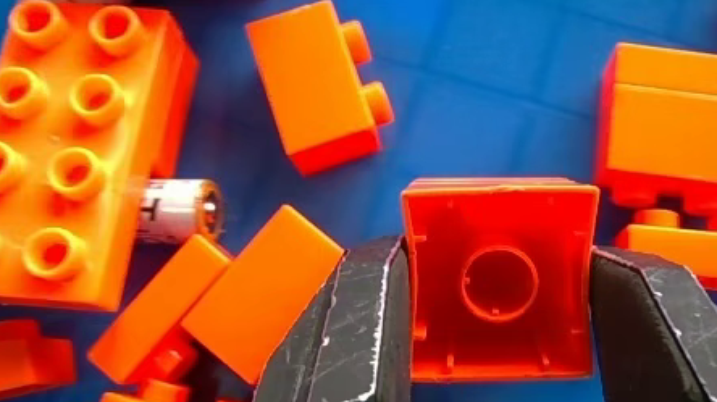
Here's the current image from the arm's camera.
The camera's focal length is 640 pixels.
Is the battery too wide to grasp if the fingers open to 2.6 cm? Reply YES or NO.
NO
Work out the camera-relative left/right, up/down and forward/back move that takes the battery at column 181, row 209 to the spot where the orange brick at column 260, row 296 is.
1.6 cm right, 1.6 cm down, 0.3 cm back
